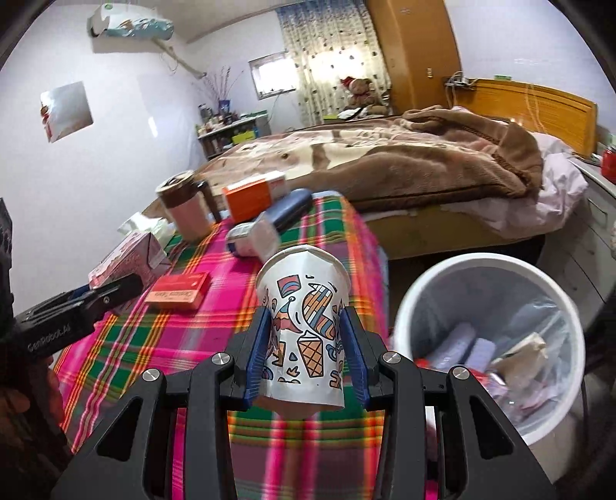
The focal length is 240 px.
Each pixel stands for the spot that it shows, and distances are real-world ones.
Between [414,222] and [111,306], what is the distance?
66.7 centimetres

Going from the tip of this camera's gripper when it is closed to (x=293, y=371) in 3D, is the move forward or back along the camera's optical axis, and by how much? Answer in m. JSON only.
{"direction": "back", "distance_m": 0.038}

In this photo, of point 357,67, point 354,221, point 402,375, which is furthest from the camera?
point 357,67

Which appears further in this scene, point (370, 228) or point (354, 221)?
point (370, 228)

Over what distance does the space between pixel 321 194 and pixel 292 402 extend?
43.0 cm

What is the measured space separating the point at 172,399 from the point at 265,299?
0.071 meters

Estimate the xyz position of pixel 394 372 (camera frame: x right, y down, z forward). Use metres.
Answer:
(0.031, 0.039, 0.068)

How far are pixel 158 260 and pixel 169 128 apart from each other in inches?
88.99

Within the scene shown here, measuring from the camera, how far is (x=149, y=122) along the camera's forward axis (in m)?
1.477

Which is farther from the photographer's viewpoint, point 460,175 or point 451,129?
point 451,129

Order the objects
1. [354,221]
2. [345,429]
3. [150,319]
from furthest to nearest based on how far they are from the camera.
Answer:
[354,221] → [150,319] → [345,429]

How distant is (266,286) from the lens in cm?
12.4

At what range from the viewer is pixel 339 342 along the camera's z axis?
108 millimetres

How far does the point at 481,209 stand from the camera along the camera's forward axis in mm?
512

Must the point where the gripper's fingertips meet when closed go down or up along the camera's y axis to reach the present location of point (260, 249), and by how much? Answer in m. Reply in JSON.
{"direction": "up", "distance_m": 0.045}

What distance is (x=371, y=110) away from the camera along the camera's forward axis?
2.012 m

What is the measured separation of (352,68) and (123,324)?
2.795 m

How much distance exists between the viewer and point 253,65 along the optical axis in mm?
2015

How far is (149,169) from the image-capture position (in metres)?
1.546

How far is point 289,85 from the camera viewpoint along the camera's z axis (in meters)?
2.156

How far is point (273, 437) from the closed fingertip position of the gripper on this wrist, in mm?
115

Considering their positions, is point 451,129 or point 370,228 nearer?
point 370,228

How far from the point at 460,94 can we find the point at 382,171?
155.5cm

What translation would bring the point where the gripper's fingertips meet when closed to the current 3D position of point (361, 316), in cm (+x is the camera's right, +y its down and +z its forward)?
(5.9, 2.5, 10.0)

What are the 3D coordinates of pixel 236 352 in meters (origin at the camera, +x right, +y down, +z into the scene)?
(-0.025, 0.037, 0.083)

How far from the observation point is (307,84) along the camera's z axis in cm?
207.2

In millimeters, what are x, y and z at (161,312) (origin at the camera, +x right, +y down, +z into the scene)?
(-209, 85, 304)
